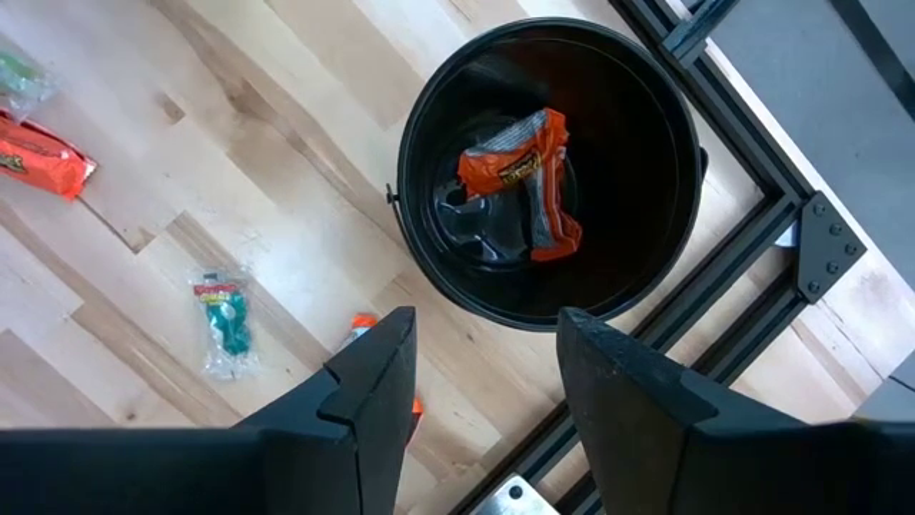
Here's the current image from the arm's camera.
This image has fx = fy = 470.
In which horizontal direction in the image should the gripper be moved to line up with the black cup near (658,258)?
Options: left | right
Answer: right
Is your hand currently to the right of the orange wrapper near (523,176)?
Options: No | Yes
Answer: No
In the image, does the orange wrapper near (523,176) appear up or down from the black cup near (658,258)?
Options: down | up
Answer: up
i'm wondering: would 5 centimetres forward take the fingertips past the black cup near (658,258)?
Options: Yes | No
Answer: No
